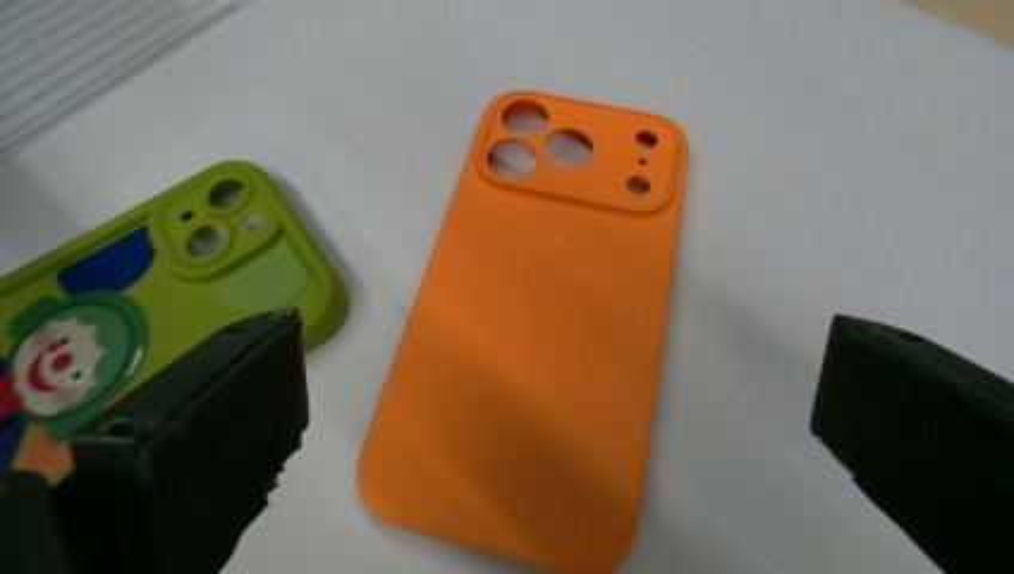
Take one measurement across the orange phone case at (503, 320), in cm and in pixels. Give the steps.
Actual span ≈ 7.4 cm
Opposite edges: (415, 302), (660, 354)
Span in pixels = √((660 − 415)² + (354 − 302)²) = 250 px
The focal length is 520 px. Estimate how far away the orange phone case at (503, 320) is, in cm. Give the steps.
Distance = focal length × actual span ÷ span in pixels = 520 × 7.4 ÷ 250 = 15.4 cm
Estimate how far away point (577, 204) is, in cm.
17.0
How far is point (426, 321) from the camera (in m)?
0.155
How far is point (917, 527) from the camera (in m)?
0.072
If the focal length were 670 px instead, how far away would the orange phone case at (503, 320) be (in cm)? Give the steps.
Distance = focal length × actual span ÷ span in pixels = 670 × 7.4 ÷ 250 = 19.8 cm
